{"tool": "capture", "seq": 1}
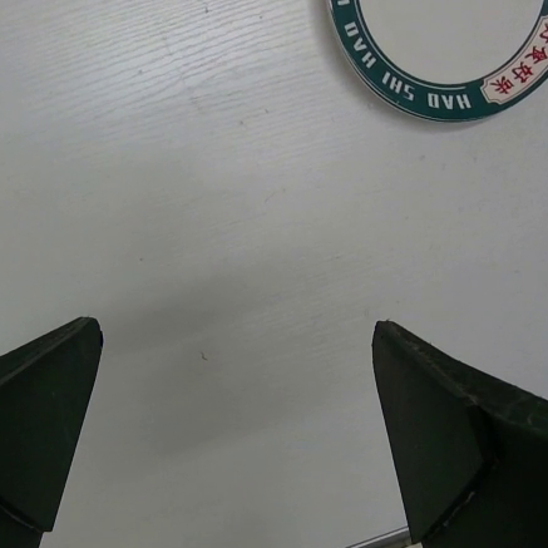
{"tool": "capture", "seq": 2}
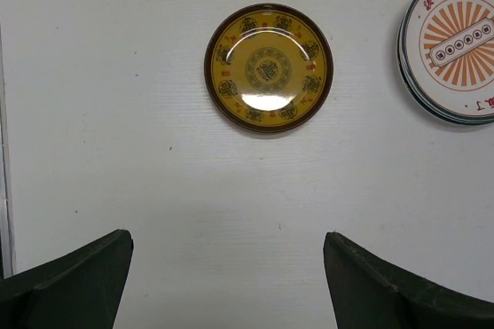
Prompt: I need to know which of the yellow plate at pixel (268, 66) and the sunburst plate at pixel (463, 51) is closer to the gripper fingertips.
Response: yellow plate

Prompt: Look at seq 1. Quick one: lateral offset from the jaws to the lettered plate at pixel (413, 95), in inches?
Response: right 4.3

